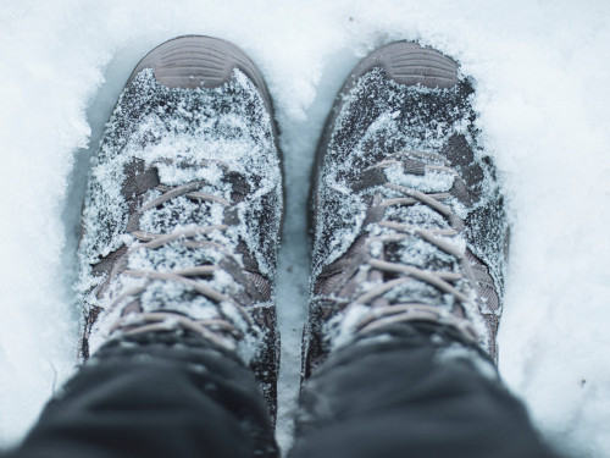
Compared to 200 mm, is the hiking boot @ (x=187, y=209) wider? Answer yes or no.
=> No.
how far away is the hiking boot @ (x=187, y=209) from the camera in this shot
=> 343 mm.
